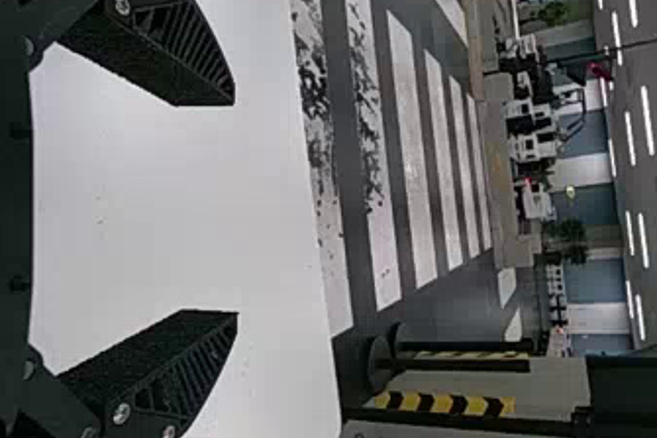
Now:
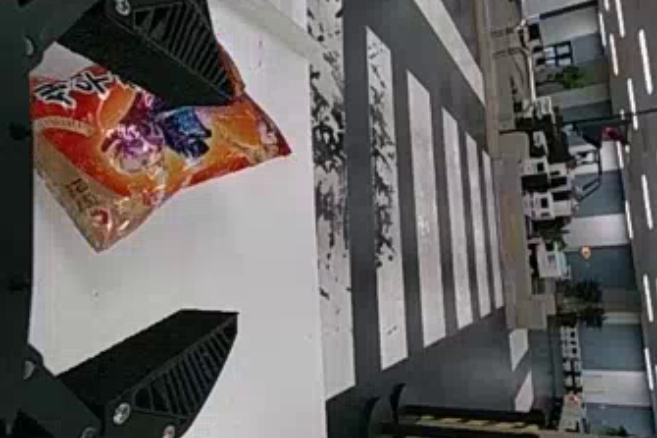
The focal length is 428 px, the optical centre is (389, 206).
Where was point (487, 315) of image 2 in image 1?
[476, 256]
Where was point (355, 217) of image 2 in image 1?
[343, 163]
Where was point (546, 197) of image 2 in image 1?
[531, 139]
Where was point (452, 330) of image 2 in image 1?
[443, 271]
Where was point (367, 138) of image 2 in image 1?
[350, 83]
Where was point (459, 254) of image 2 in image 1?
[448, 198]
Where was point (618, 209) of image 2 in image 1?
[602, 148]
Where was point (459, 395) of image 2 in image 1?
[452, 332]
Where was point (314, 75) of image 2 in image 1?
[292, 15]
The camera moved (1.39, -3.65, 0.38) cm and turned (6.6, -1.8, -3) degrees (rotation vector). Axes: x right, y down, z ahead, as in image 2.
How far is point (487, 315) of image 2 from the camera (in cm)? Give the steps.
Match in image 1: (476, 256)
Lens distortion: small
With the camera's turn undone = (476, 256) rotated by (-6.6, 1.8, 3) degrees = (488, 312)
Disparity in y = 312 − 315 = -3 px, too small to triangulate
Depth by eye ≈ 519.6 cm
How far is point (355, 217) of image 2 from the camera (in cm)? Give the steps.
Match in image 1: (343, 163)
Lens distortion: small
With the camera's turn undone = (343, 163) rotated by (-6.6, 1.8, 3) degrees = (358, 211)
Disparity in y = 211 − 217 = -6 px, too small to triangulate
Depth by eye ≈ 249.0 cm
